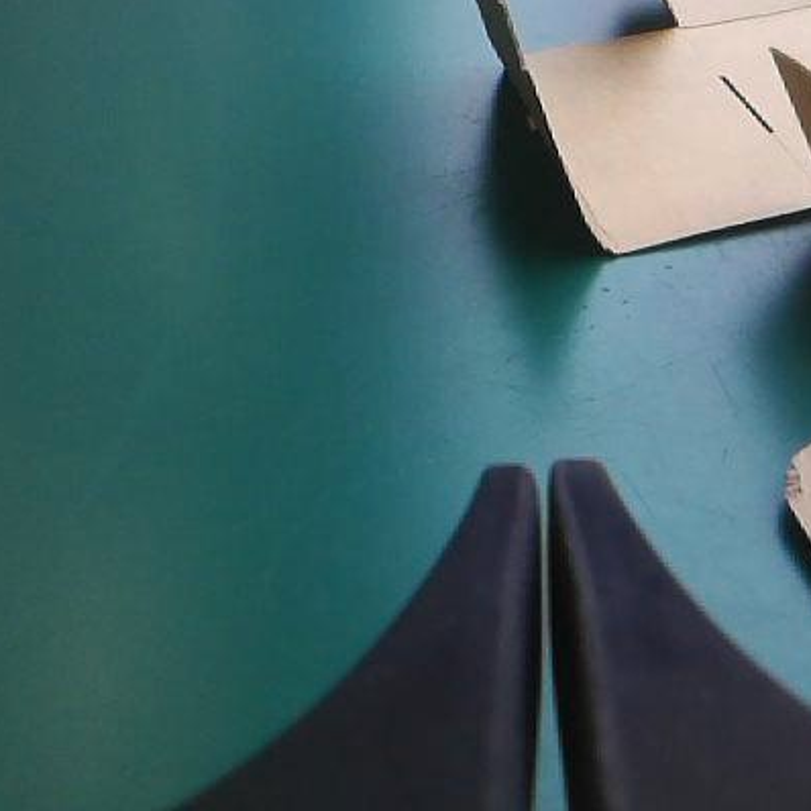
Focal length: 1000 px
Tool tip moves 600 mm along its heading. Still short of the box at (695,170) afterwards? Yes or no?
No.
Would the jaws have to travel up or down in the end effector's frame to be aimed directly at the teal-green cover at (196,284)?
Down.
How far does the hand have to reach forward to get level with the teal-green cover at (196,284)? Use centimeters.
28.8 cm.
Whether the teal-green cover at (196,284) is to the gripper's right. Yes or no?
No.
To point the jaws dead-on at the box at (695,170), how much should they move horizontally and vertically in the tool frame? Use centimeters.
Right: 7.6 cm / down: 4.8 cm.
